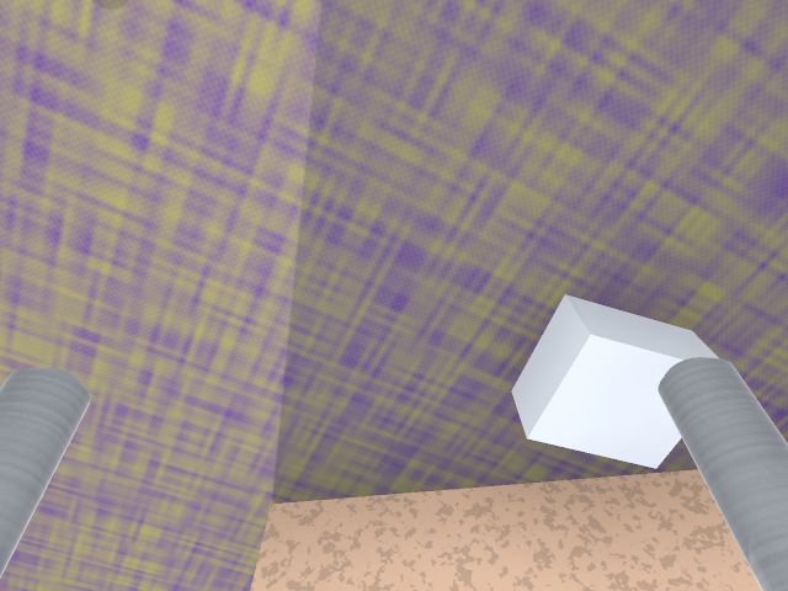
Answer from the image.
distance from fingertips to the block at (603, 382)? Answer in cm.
5.4cm
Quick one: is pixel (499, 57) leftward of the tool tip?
No
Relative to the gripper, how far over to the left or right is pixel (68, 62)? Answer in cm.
5.8cm left
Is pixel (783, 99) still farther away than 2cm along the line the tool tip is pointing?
Yes
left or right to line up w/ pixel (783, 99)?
Right
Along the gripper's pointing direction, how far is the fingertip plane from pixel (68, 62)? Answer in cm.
4.4cm
